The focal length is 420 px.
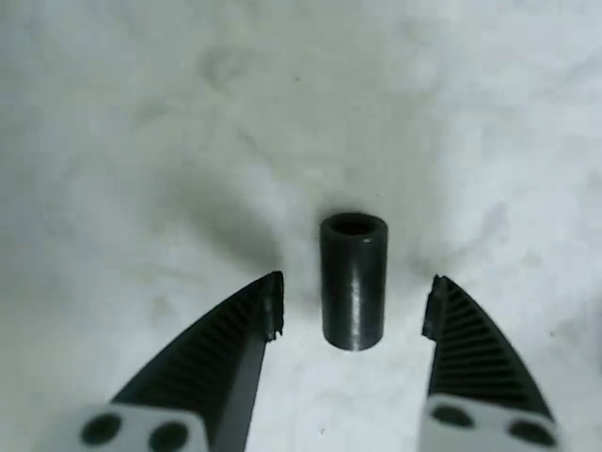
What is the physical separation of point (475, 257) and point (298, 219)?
5.7 centimetres

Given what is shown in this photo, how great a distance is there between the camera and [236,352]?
0.098 meters

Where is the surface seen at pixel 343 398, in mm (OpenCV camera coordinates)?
(13, 64, 158)

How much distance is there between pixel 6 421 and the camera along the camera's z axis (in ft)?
0.543

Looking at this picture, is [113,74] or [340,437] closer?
[113,74]

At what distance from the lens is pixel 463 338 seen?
0.327 feet

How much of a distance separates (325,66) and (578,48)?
6.4 centimetres

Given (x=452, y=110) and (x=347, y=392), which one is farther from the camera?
(x=347, y=392)

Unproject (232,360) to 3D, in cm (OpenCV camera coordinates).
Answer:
(-1.7, 3.0, 9.6)

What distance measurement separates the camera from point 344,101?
115 millimetres

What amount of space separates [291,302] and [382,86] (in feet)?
0.242

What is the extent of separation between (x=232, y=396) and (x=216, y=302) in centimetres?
5.4

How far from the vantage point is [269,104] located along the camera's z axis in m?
0.115

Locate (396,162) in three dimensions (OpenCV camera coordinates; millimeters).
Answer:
(25, -18, 121)

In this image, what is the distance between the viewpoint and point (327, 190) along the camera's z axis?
12.5 cm

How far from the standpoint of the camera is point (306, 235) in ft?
0.430

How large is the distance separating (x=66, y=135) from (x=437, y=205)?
0.108m

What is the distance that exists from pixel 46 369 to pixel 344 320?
111 millimetres

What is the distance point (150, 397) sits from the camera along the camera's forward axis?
8.6 centimetres

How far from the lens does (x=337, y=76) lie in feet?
0.368

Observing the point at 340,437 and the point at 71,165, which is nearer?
the point at 71,165
